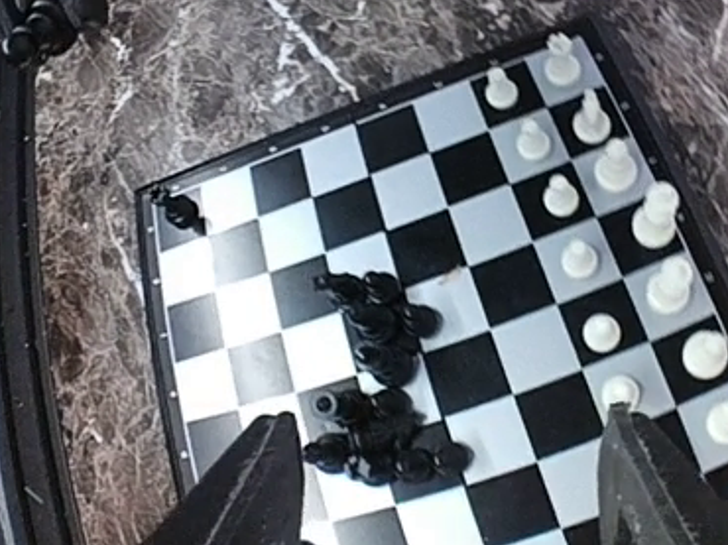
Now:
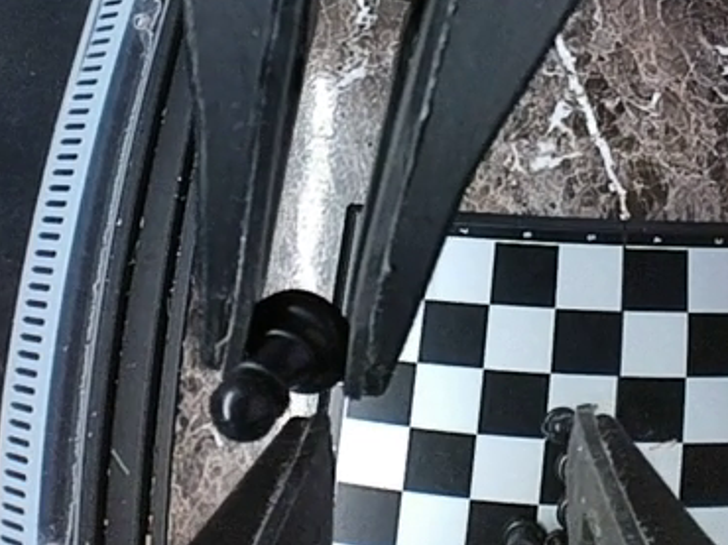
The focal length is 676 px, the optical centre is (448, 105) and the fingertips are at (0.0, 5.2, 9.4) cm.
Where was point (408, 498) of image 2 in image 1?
[245, 412]
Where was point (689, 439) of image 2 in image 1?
[474, 261]
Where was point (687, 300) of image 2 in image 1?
[425, 142]
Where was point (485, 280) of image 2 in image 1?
[249, 200]
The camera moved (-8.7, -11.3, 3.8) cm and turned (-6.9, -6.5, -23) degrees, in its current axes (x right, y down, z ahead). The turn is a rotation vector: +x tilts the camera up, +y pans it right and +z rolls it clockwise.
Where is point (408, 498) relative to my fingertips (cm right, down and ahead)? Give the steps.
In image 1: (245, 412)
Lens distortion: too large to triangulate
Depth by eye: about 27.6 cm
Right of the camera: about -1.8 cm
Down from the camera: about 18.2 cm
Offset = (right, down, depth) - fingertips = (-1.8, 18.2, 27.6) - (0.0, 5.2, 9.4) = (-1.8, 13.0, 18.2) cm
Between the fingers? no
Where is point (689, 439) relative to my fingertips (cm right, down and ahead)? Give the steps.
In image 1: (474, 261)
Lens distortion: too large to triangulate
Depth by eye: about 27.2 cm
Right of the camera: about 11.1 cm
Down from the camera: about 15.4 cm
Offset = (right, down, depth) - fingertips = (11.1, 15.4, 27.2) - (0.0, 5.2, 9.4) = (11.1, 10.2, 17.8) cm
Between the fingers? no
